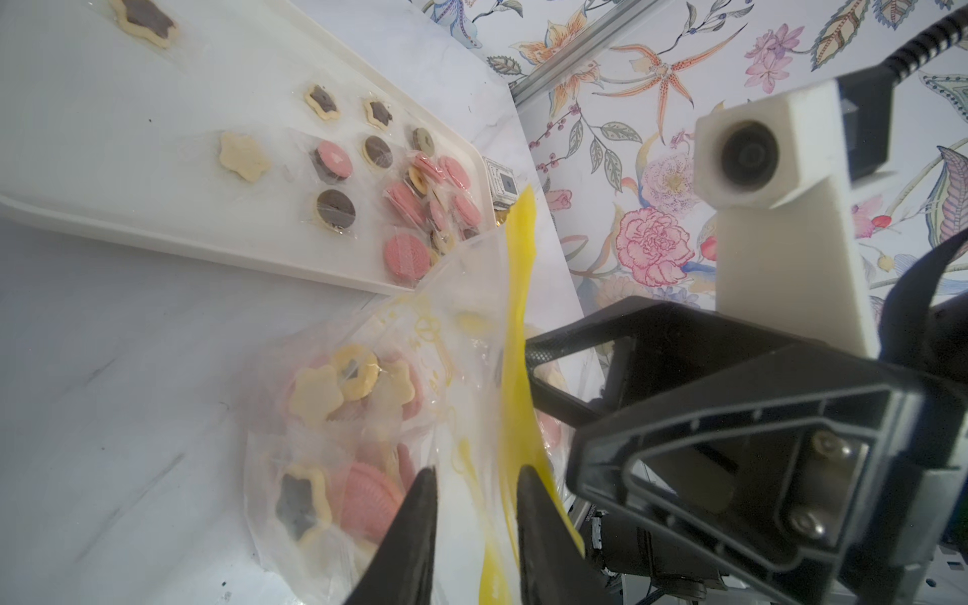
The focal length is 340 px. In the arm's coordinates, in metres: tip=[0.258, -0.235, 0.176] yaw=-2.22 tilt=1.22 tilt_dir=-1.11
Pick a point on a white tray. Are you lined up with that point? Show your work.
White tray: pixel (109, 104)
Spot straight below the gripper: (480, 487)
Gap right in the picture ≈ -0.126 m
Gap up in the picture ≈ 0.171 m
Picture right, in the arm's axes = (cos(yaw), sin(yaw)) = (cos(-2.22), sin(-2.22)) = (-0.605, -0.797)
Picture up, in the arm's axes = (-sin(yaw), cos(yaw)) = (0.797, -0.605)
Move = gap right * picture right + gap up * picture up = -0.126 * (-0.605, -0.797) + 0.171 * (0.797, -0.605) = (0.213, -0.003) m
New position = tip + move = (0.258, -0.235) + (0.213, -0.003) = (0.471, -0.238) m
Distance to move = sqrt(0.213^2 + (-0.003)^2) = 0.213 m
Lined up (within 0.02 m)? 0.213 >= 0.02, so no
